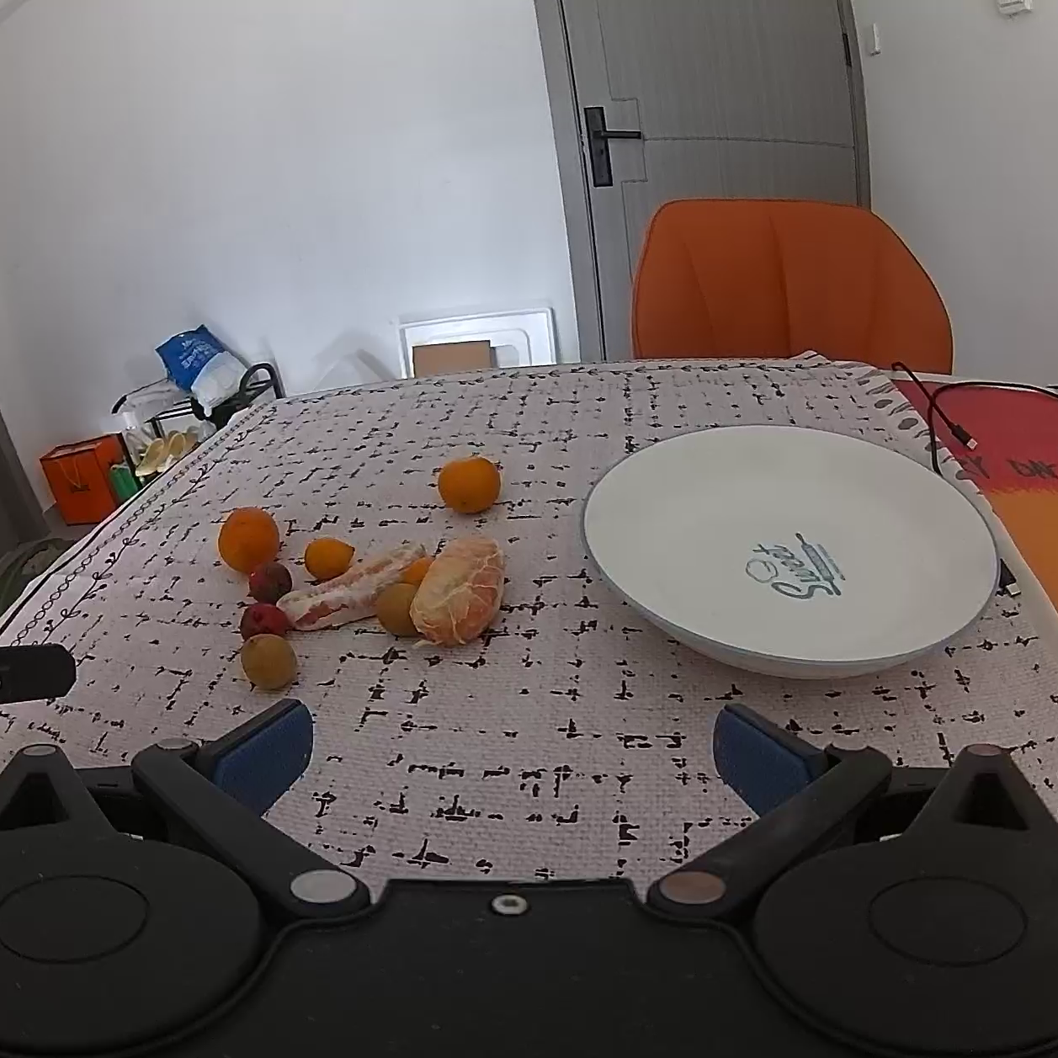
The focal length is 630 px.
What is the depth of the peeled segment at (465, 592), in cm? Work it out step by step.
Actual span ≈ 3.7 cm
Edge pixels: (428, 572), (497, 609)
Span in the image = sqrt((497 - 428)^2 + (609 - 572)^2) = 78 px
Distance = focal length * actual span / span in the image = 630 * 3.7 / 78 = 29.9 cm
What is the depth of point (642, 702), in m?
0.24
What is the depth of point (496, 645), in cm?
28.6
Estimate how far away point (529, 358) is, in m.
1.79
